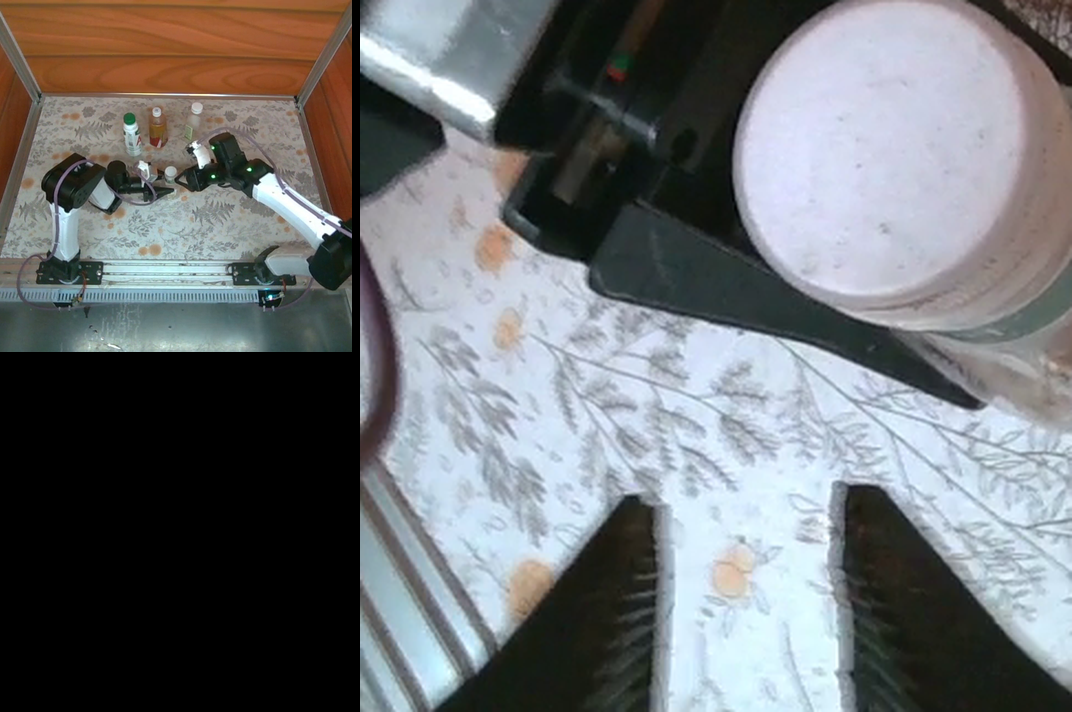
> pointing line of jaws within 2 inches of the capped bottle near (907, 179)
Yes.
